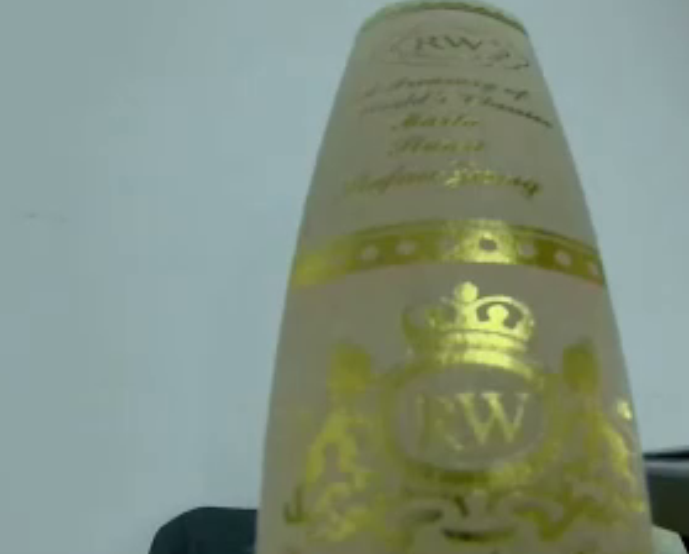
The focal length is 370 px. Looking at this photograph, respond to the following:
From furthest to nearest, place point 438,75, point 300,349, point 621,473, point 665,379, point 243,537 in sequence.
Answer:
point 665,379 > point 243,537 > point 438,75 > point 300,349 > point 621,473

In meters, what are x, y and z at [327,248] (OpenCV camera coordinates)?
(-0.004, -0.006, 0.082)

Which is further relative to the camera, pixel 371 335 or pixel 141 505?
pixel 141 505

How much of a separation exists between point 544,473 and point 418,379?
2.6 centimetres

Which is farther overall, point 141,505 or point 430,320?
point 141,505

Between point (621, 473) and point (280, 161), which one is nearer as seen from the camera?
point (621, 473)

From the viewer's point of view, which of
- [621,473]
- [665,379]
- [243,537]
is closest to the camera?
[621,473]

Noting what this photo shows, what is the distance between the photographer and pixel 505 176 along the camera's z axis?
7.6 cm

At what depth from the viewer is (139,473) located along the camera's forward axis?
17.81 inches

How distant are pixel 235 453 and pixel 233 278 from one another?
0.23 meters

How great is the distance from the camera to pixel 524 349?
5.7 centimetres

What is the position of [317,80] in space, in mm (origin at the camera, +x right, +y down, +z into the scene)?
(-44, -260, 509)

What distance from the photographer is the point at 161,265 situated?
46.9 cm

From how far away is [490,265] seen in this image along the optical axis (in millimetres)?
66

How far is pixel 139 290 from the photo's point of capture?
0.46 metres

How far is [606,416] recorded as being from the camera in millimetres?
52

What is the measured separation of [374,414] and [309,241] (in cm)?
4.5

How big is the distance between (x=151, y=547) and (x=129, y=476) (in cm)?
10.0

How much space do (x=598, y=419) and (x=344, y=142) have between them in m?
0.09

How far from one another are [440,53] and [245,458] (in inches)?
20.49

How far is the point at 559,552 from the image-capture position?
0.128ft

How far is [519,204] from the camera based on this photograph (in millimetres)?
73

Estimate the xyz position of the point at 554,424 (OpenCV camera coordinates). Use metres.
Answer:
(0.033, 0.023, 0.050)
